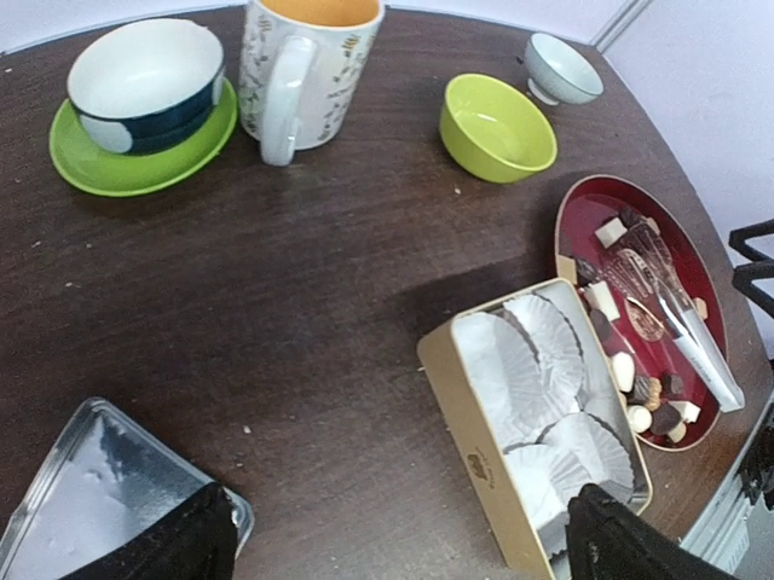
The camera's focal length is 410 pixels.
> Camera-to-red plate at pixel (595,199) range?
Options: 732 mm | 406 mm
406 mm
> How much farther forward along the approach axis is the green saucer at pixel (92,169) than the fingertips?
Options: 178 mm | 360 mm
178 mm
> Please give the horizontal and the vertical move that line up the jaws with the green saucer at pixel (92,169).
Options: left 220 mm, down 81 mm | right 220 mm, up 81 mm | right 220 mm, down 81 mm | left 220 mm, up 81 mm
left 220 mm, up 81 mm
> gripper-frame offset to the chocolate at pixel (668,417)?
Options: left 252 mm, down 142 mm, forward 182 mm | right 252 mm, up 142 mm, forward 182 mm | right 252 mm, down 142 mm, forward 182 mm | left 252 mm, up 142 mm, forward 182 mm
right 252 mm, down 142 mm, forward 182 mm
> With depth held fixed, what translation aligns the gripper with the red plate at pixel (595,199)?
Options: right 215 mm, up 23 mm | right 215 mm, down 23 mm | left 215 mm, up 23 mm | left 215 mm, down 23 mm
right 215 mm, up 23 mm
